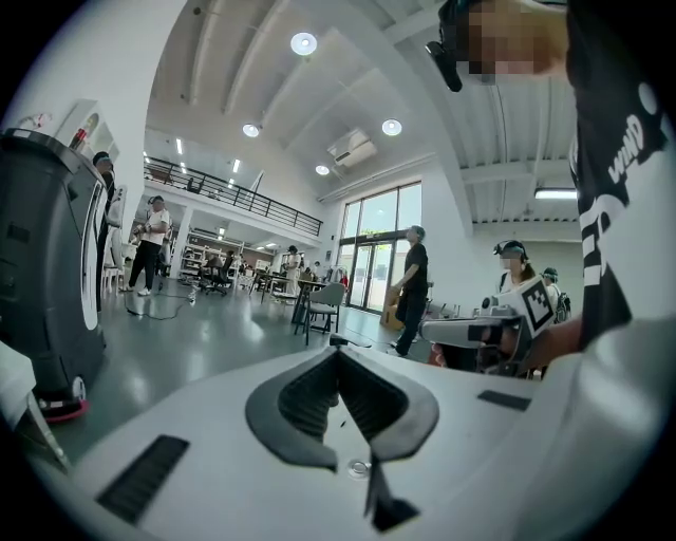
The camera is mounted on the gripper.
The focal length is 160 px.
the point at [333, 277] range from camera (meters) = 5.9
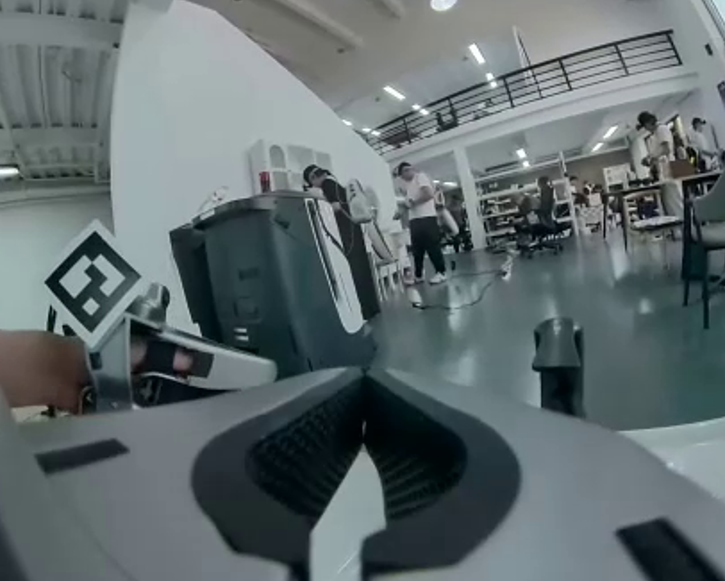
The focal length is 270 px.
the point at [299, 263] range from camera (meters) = 1.2
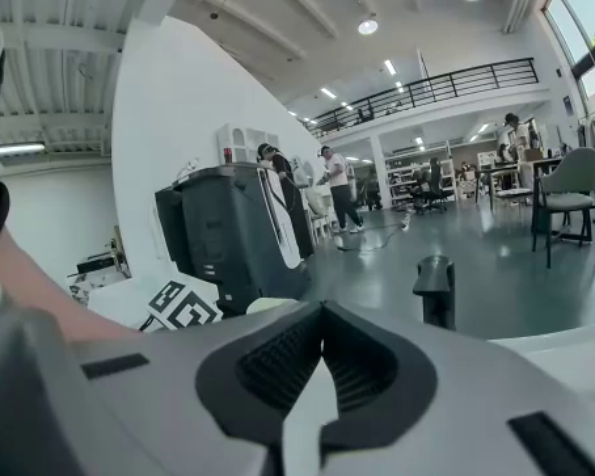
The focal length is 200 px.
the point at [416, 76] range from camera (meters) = 5.0
